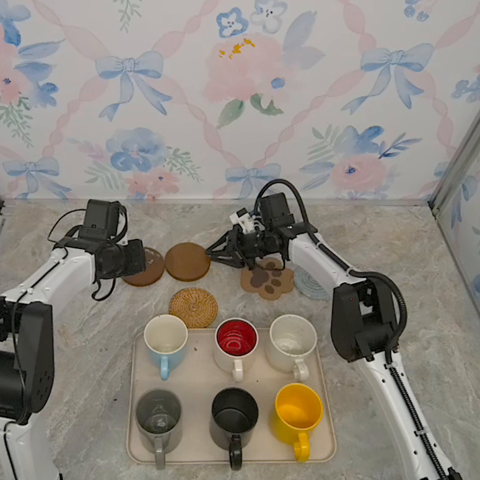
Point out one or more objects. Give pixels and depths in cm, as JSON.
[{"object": "rattan woven round coaster", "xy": [197, 308], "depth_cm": 102.2}, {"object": "red mug", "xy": [236, 339], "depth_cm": 94.6}, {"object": "black mug", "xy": [233, 420], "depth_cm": 86.6}, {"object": "grey mug", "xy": [159, 415], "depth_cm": 84.2}, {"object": "beige serving tray", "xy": [197, 376], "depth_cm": 93.0}, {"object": "yellow mug", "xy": [298, 407], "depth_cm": 85.9}]
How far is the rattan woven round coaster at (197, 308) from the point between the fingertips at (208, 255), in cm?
14.7
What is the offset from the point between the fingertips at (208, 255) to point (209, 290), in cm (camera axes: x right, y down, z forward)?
-0.1, 7.9, -5.2
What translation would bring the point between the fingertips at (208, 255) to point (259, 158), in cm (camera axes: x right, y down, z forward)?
13.1, -24.4, 5.4
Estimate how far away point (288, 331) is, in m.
0.921
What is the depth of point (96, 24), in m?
0.913
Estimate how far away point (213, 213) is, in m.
1.210
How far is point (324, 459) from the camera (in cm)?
82.0
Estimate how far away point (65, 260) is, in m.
0.669
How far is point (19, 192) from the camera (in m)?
1.243
